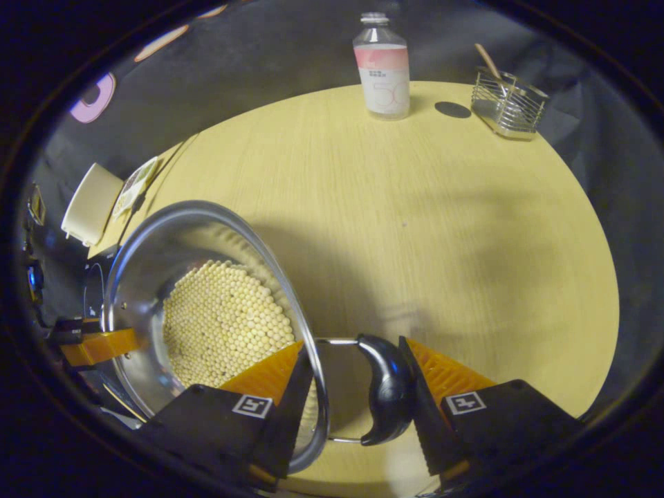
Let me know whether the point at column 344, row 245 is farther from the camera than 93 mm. yep
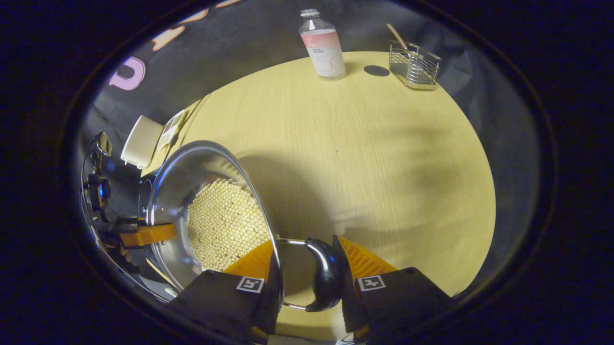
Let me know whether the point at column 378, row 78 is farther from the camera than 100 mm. yep
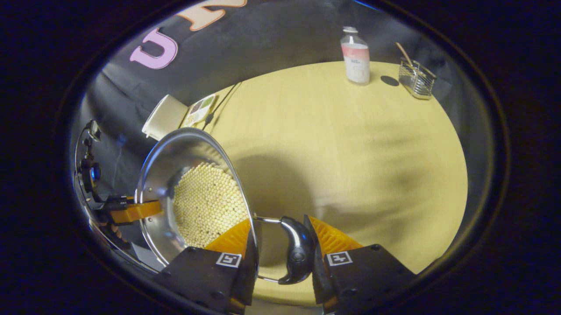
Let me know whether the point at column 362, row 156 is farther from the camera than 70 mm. yep
